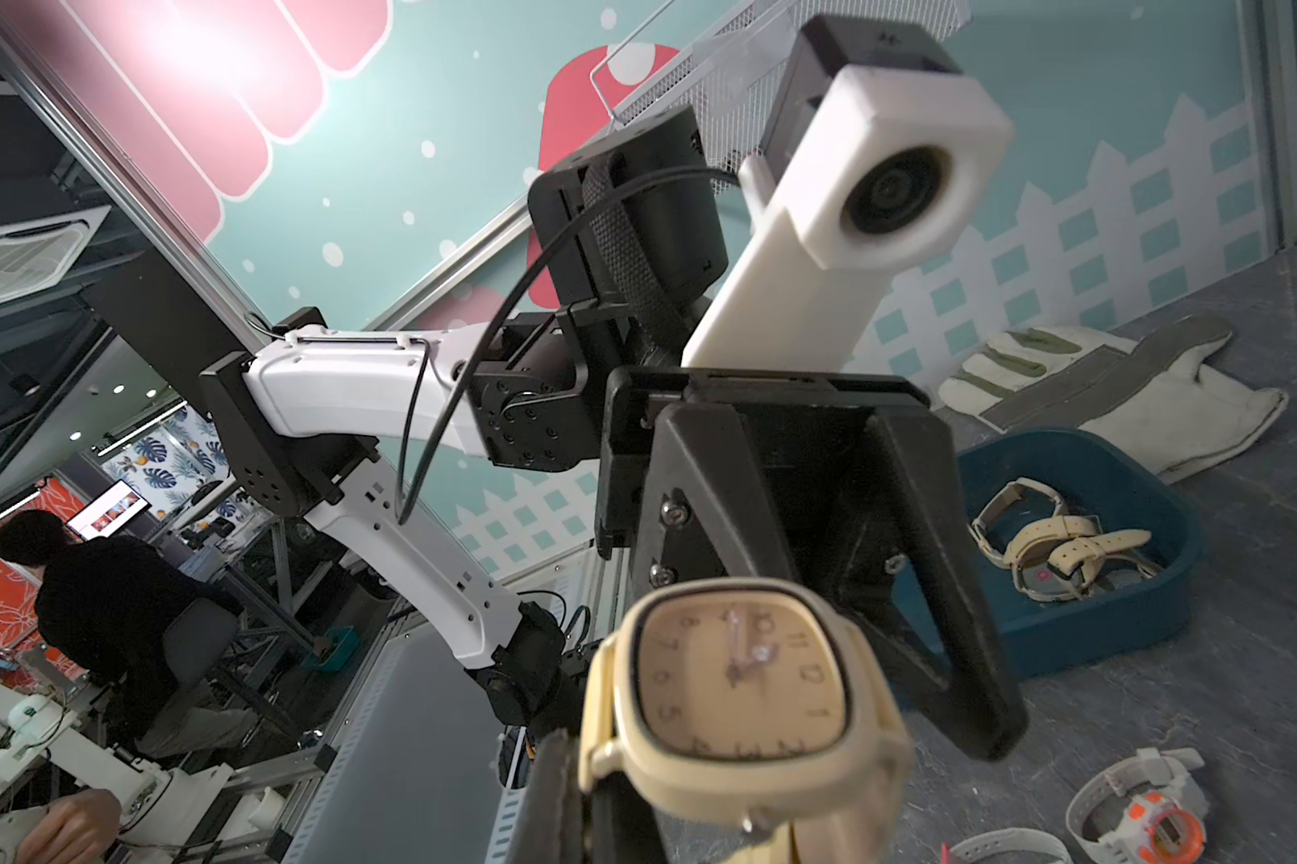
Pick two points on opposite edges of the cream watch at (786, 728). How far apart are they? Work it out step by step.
True size: about 3.3 cm
Opposite edges: (674, 816), (875, 659)
Apparent size = sqrt((875 - 674)^2 + (816 - 659)^2) = 255 px
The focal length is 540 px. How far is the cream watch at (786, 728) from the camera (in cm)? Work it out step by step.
Depth = focal length * true size / apparent size = 540 * 3.3 / 255 = 7.0 cm
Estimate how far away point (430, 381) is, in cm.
31.3
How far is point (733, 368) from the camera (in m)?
0.17
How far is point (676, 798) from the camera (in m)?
0.06
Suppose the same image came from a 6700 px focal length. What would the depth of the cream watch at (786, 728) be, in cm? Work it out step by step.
Depth = focal length * true size / apparent size = 6700 * 3.3 / 255 = 86.7 cm
